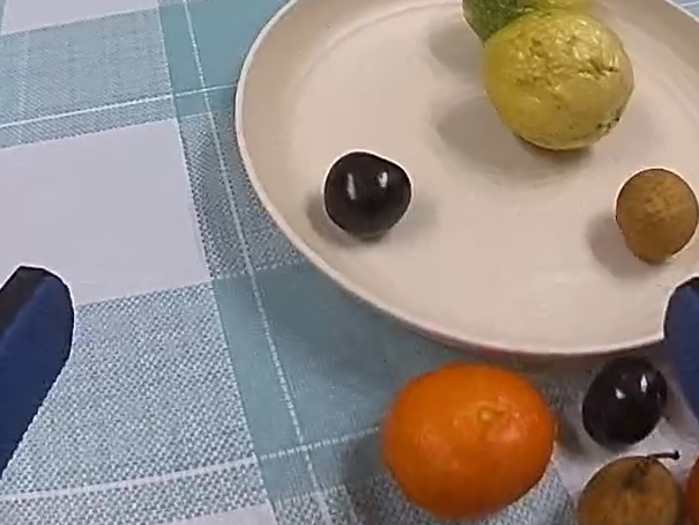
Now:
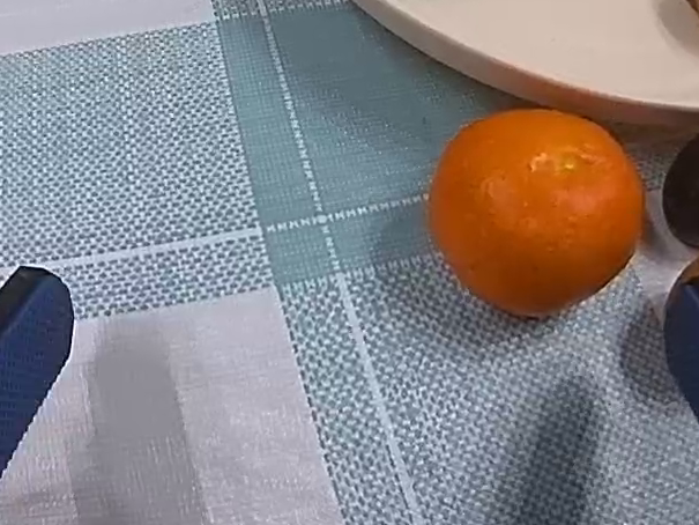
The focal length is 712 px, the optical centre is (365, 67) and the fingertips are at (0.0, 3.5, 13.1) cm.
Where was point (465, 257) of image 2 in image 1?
[411, 482]
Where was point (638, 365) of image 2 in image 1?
out of view
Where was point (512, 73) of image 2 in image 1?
[447, 336]
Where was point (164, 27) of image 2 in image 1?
[170, 287]
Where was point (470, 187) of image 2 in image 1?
[412, 433]
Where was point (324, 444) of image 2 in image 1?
out of view
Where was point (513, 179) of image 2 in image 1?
[444, 427]
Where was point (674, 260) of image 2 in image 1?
[591, 461]
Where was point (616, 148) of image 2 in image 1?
[530, 394]
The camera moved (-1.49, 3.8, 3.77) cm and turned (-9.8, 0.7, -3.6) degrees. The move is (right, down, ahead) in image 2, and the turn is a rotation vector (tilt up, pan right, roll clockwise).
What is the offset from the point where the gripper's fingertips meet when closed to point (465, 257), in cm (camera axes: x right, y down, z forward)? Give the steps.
Match in image 1: (411, 482)
Lens distortion: large, but it has little effect on this depth
Corrected for the turn = (411, 482) rotated by (9.8, -0.7, 3.6) degrees = (379, 334)
Parallax in x = 379 - 465 = -86 px
Pixels from centre = 379 - 365 = 14 px
Depth = (focal length × move right - pixels from centre × move ahead) / parallax = (712 × (-1.49) - 14 × 3.77) / (-86) = (-1060.88 - 52.78) / (-86) = -1113.66 / (-86) = 12.9 cm
Right of the camera = (x - centre x) × depth / focal length = (465 - 365) × 12.9 / 712 = 1.8 cm
Down from the camera = (y - centre y) × depth / focal length = (257 - 67) × 12.9 / 712 = 3.4 cm
Offset = (right, down, depth) - fingertips = (1.8, 3.4, 12.9) - (0.0, 3.5, 13.1) = (1.8, -0.1, -0.2) cm
Would closing now pinch that exact spot? yes
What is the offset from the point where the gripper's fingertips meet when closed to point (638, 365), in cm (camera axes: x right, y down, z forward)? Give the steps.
Match in image 1: out of view, so can't triangulate
Depth by eye ≈ 12.8 cm
Right of the camera ≈ 5.5 cm
Down from the camera ≈ 6.1 cm
Offset = (right, down, depth) - fingertips = (5.5, 6.1, 12.8) - (0.0, 3.5, 13.1) = (5.5, 2.6, -0.3) cm
Would closing now pinch that exact spot? no
